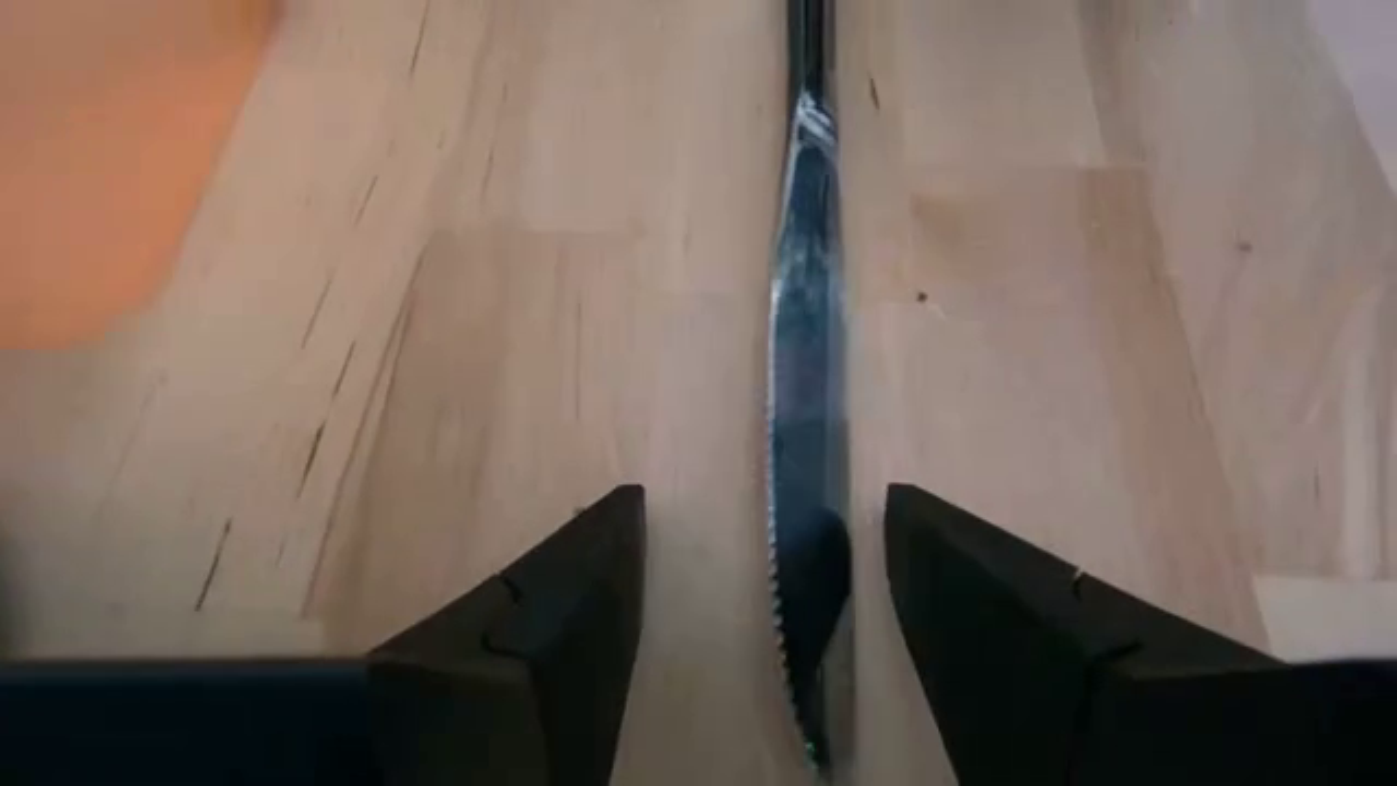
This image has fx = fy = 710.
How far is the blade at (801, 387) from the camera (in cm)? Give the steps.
Physical span ≈ 1.2 cm
Opposite edges: (768, 388), (842, 386)
Span in pixels = √((842 − 768)² + (388 − 386)²) = 74 px
Depth = focal length × physical span / span in pixels = 710 × 1.2 / 74 = 11.5 cm
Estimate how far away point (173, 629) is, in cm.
10.2
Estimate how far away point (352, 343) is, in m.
0.119
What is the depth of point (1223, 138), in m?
0.132
